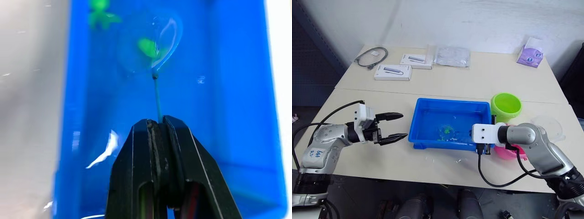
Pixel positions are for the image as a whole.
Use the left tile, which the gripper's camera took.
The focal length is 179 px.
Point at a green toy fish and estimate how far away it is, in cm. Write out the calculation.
Location: (147, 47)
Opposite edges: (139, 39), (158, 55)
Size in the image = sqrt((158 - 139)^2 + (55 - 39)^2) = 25 px
True size: about 2.3 cm
Distance from the camera = focal length * true size / size in the image = 179 * 2.3 / 25 = 16.5 cm
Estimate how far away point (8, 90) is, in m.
0.135
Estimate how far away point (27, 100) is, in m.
0.138
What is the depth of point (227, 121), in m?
0.191
